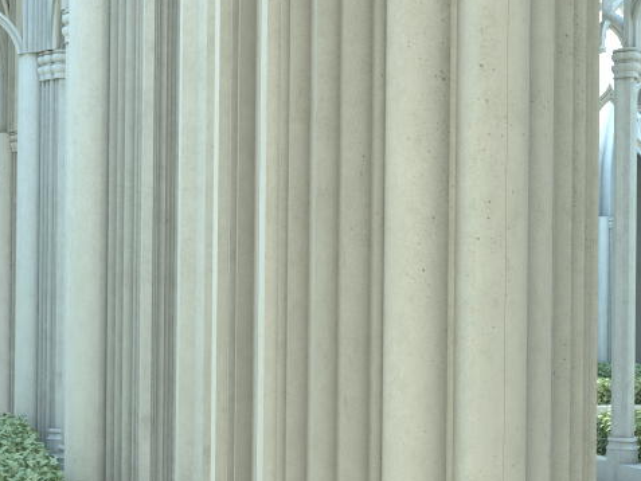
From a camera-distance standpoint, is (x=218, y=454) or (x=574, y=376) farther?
(x=218, y=454)

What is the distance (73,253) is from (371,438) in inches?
156

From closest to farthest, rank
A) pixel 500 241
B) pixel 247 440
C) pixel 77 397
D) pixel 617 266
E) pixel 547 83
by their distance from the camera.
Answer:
pixel 500 241, pixel 547 83, pixel 247 440, pixel 77 397, pixel 617 266

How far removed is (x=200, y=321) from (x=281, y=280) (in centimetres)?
217

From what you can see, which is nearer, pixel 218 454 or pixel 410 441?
pixel 410 441

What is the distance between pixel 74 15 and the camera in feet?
19.7

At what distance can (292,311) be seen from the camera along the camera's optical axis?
7.36 ft

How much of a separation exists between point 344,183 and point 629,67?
28.1 feet

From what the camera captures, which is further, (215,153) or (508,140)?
(215,153)

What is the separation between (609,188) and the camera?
2635 centimetres

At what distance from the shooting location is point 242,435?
8.59 feet

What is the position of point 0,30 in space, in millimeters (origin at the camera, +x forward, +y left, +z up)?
(14915, 4020, 2643)

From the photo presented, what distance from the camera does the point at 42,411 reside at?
33.3ft

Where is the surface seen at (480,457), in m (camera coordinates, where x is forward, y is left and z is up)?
(2.07, -0.28, -0.38)

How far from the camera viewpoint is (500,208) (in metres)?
2.10

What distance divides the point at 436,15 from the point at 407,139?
0.22 m

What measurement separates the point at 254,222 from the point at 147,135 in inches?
128

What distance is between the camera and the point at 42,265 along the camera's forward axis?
10262mm

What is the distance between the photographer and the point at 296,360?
2240 millimetres

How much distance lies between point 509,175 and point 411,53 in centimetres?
29

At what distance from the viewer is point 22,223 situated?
10.3 meters

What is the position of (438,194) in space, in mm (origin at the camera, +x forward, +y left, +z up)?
(2156, -209, 81)

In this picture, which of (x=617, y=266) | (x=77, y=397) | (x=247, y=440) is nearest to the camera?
(x=247, y=440)
